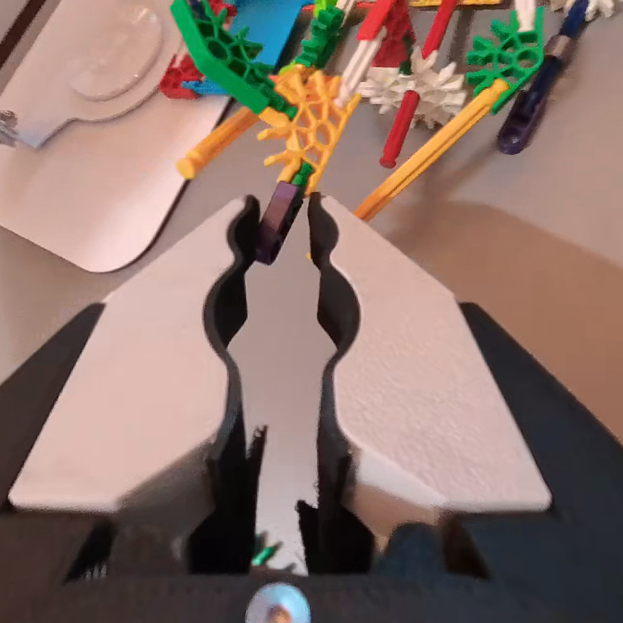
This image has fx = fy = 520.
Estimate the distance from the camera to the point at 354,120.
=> 22.2 cm
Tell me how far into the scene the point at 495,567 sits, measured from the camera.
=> 6.1 cm
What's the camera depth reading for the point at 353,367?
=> 8.3 cm
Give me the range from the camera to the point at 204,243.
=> 10.9 cm
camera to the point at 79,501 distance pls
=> 6.5 cm
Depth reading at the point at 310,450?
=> 19.4 cm
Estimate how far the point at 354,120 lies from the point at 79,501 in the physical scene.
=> 19.6 cm
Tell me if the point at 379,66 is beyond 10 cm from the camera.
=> yes
